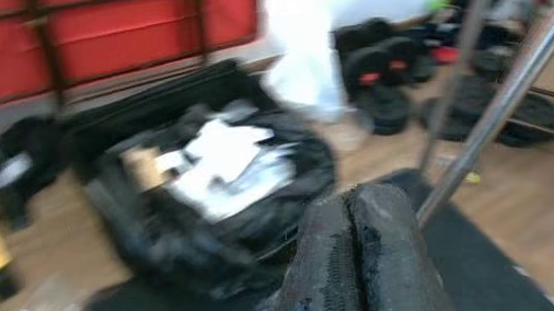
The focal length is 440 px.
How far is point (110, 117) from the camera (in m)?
0.938
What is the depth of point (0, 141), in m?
1.097
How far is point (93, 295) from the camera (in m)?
0.915
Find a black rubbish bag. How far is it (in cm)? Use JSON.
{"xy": [223, 257], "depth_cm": 82.9}
